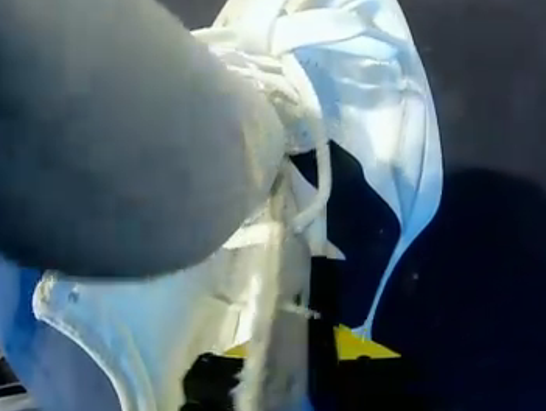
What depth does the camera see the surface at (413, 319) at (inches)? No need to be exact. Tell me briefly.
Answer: Roughly 5 inches.
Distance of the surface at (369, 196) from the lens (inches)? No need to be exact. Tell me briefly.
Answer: It's roughly 6 inches from the lens.
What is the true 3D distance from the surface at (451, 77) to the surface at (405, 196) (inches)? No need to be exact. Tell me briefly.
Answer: Just about 3 inches.
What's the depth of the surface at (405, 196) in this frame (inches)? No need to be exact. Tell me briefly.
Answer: The surface at (405, 196) sits about 5 inches away.
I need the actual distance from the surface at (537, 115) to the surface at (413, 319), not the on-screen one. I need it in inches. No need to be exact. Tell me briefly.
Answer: They're about 5 inches apart.
